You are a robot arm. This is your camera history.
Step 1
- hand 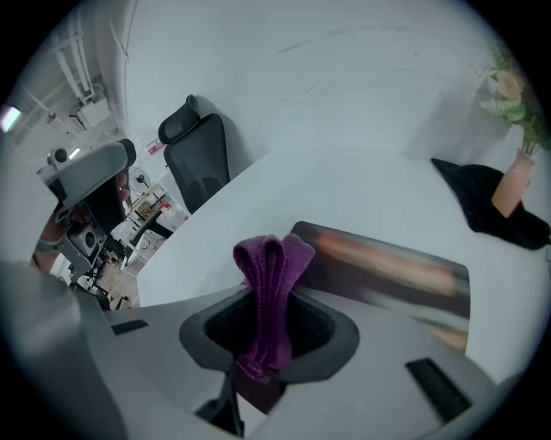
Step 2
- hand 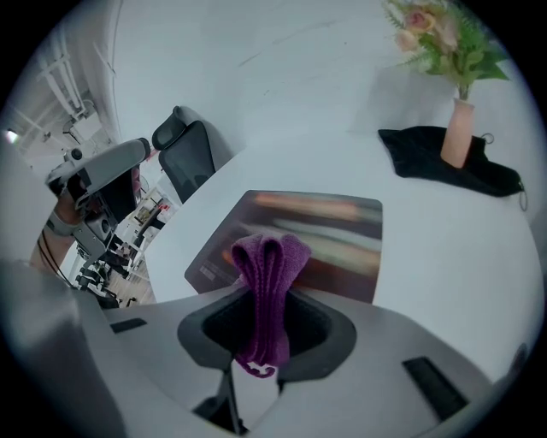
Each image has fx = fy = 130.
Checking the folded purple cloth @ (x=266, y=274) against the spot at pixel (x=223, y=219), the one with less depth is the folded purple cloth @ (x=266, y=274).
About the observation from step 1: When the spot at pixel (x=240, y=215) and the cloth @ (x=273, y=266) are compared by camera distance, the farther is the spot at pixel (x=240, y=215).
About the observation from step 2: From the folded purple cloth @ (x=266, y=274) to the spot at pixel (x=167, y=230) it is 38 centimetres.
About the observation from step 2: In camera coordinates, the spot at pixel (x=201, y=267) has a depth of 18 centimetres.
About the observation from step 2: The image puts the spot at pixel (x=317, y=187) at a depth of 21 centimetres.
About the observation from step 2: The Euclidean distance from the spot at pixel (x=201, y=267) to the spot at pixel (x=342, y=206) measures 23 centimetres.
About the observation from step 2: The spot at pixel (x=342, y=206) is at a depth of 16 centimetres.
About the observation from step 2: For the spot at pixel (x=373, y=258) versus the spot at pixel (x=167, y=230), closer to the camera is the spot at pixel (x=373, y=258).
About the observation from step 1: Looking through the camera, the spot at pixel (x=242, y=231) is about 21 centimetres away.
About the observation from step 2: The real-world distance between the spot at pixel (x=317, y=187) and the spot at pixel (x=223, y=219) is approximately 18 centimetres.
